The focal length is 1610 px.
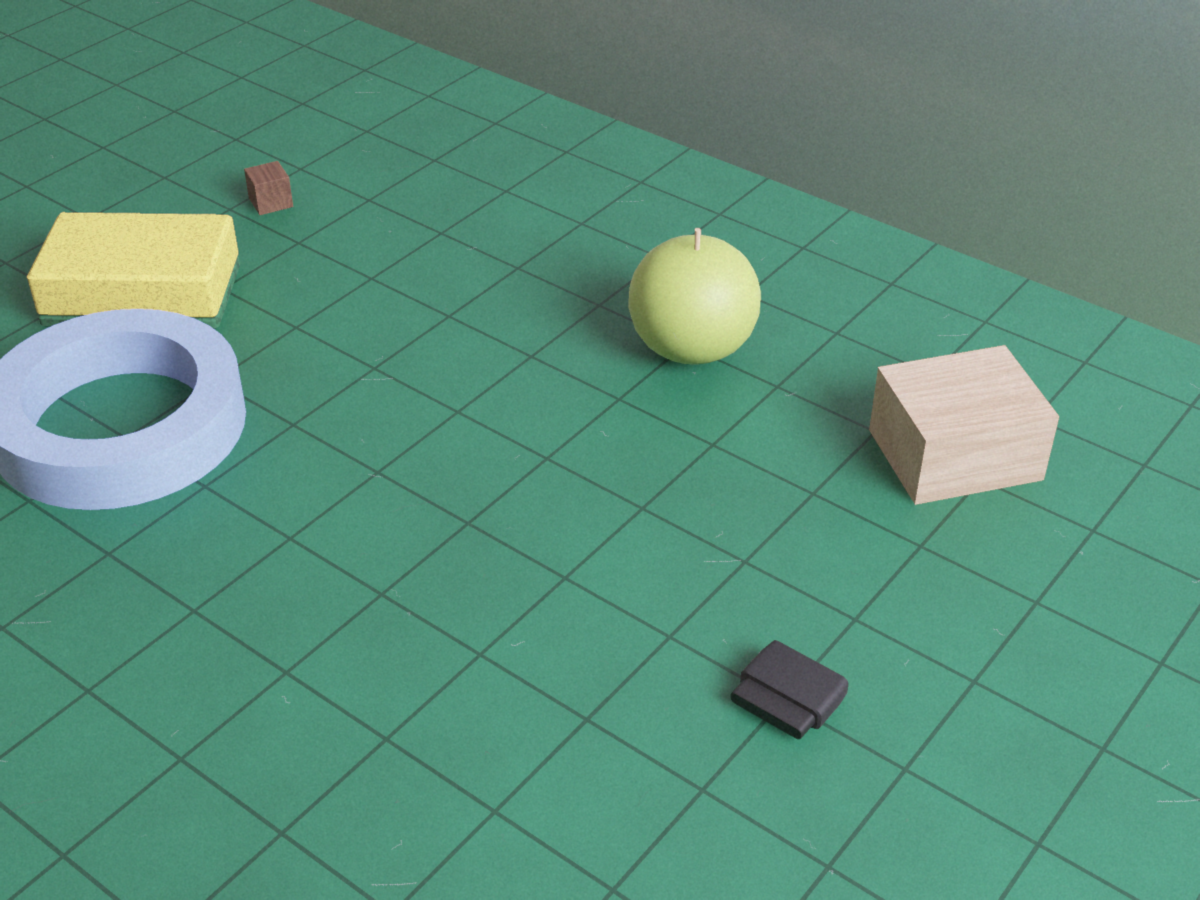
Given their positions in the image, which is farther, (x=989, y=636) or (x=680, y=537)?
(x=680, y=537)

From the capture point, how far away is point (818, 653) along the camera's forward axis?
0.618 meters

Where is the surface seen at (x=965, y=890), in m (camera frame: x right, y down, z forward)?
(0.122, 0.147, 0.538)

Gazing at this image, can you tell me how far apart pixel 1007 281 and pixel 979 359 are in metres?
0.122

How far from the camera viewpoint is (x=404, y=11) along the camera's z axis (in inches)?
49.05

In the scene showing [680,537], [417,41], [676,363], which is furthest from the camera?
[417,41]

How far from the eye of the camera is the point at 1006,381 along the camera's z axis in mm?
688

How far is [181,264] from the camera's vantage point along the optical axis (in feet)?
2.504

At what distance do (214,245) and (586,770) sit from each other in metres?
0.343

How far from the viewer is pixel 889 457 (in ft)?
2.298

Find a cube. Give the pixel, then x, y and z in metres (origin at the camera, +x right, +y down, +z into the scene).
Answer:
[268, 187], at (-0.174, -0.137, 0.843)

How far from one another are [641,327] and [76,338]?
256 millimetres

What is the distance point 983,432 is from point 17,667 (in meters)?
0.394

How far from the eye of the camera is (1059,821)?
0.559 metres

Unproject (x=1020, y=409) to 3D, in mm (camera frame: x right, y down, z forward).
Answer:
(176, -17, 673)

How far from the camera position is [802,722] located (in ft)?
1.908

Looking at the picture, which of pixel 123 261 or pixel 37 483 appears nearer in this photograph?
pixel 37 483

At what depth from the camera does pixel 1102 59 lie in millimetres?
904
